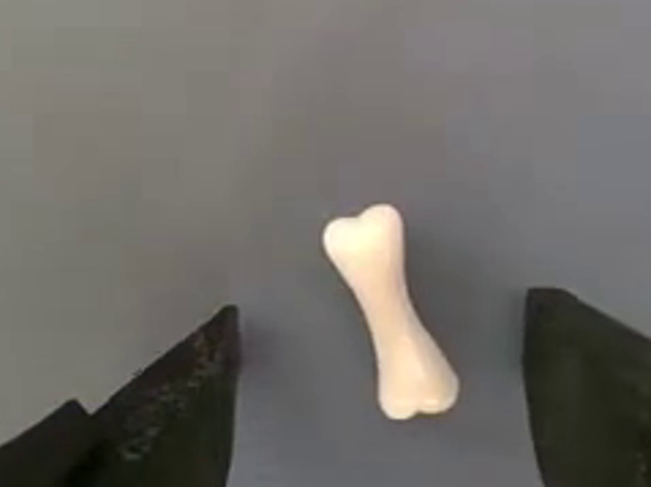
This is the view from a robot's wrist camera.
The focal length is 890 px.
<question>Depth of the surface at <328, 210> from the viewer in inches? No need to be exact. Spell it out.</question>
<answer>four inches</answer>
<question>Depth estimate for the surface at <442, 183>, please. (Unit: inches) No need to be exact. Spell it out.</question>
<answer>four inches</answer>
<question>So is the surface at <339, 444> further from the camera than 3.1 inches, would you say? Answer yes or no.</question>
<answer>yes</answer>
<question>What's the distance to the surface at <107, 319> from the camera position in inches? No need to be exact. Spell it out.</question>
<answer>four inches</answer>
